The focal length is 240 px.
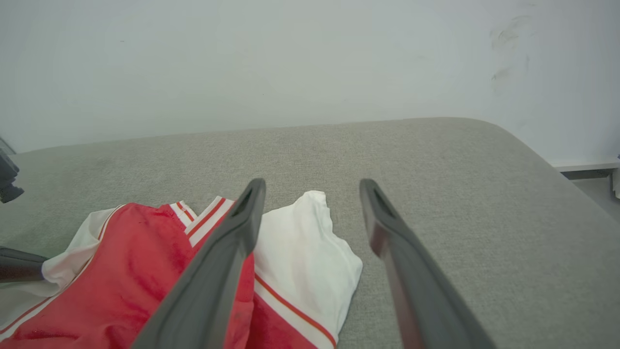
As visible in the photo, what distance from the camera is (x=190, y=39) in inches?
19.46

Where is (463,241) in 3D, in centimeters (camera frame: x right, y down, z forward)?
(15.2, 6.8, 22.7)

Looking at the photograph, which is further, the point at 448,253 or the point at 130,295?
the point at 448,253

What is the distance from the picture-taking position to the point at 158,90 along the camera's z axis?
1.840 ft

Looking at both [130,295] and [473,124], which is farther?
[473,124]

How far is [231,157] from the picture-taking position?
36.3 centimetres

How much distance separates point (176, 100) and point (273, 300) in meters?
0.561

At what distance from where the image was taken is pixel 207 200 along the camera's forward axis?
290mm

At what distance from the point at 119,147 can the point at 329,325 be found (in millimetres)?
482

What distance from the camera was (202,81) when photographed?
0.547m

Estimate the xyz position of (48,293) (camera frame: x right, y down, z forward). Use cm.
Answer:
(-25.0, 11.7, 21.0)

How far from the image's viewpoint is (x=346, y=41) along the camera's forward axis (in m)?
0.498

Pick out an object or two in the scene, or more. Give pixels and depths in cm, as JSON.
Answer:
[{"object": "pale wall", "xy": [291, 58], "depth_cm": 51.8}, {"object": "garment", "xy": [131, 271], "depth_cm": 20.1}]

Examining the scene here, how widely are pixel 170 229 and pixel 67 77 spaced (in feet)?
1.972

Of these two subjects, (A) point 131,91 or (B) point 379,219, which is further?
(A) point 131,91

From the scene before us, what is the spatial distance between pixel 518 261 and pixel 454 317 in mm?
221

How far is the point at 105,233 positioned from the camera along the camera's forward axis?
9.61 inches

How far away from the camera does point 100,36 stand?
0.487 meters
